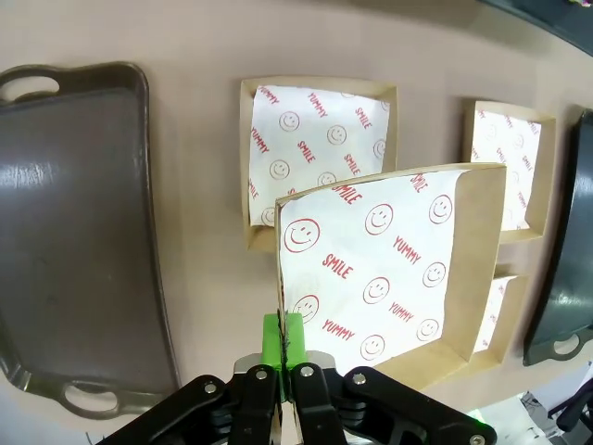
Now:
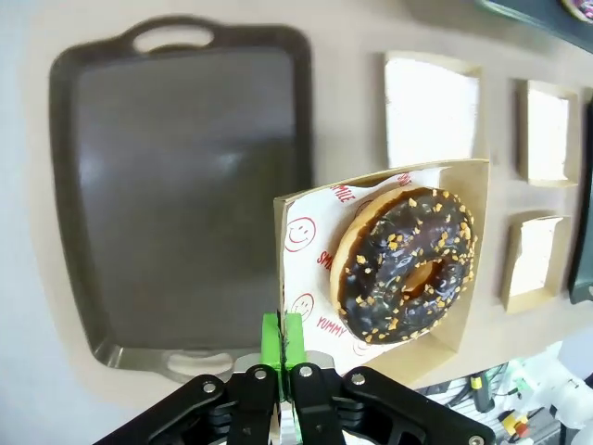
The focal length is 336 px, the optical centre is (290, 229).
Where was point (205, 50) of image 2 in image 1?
[57, 97]
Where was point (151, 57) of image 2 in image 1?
[17, 106]
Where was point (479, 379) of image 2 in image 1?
hidden
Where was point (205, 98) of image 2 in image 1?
[58, 151]
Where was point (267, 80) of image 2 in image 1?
[113, 127]
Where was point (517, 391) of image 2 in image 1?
hidden
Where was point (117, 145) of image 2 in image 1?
out of view
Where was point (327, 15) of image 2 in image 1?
[183, 39]
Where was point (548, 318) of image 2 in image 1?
[496, 377]
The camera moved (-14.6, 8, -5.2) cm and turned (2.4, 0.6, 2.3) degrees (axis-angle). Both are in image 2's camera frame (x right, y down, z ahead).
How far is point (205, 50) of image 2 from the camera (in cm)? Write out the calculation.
Same point in image 1: (57, 97)
Lens distortion: too large to triangulate
Depth ≈ 31.0 cm
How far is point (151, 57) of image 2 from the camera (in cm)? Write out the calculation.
Same point in image 1: (17, 106)
Lens distortion: too large to triangulate
Depth ≈ 30.3 cm
